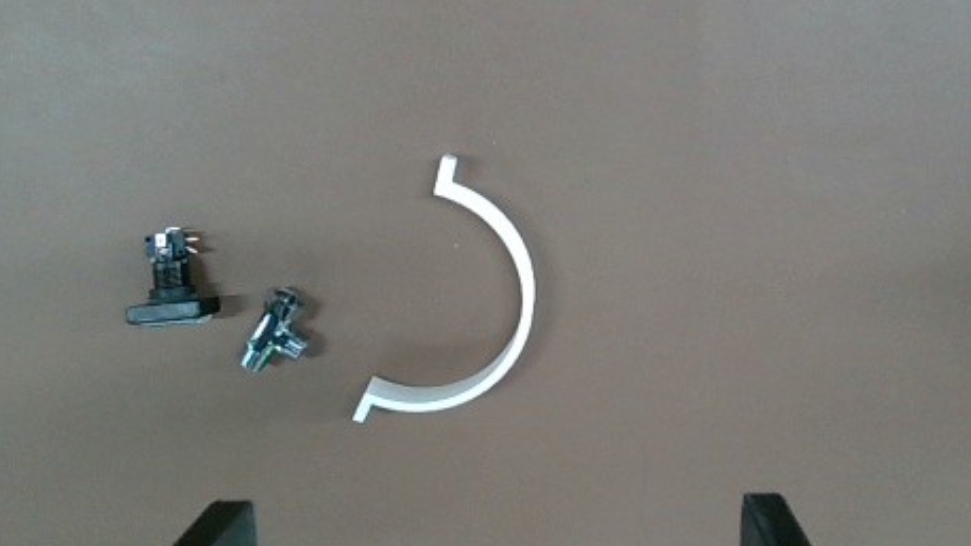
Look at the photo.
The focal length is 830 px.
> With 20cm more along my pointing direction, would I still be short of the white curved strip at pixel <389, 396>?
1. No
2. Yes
2
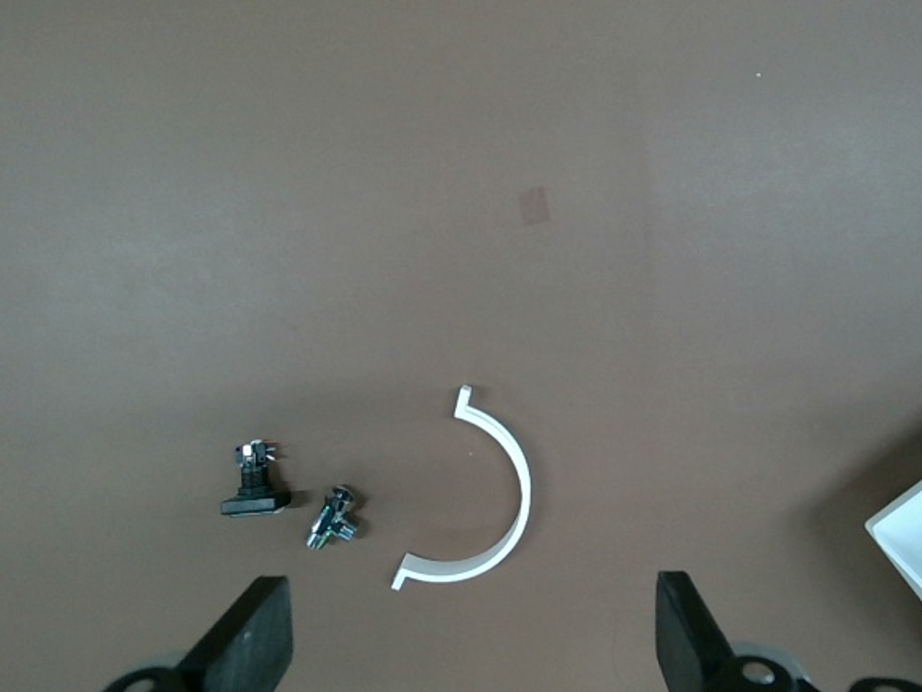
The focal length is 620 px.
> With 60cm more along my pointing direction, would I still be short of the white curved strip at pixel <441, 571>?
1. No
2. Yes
1
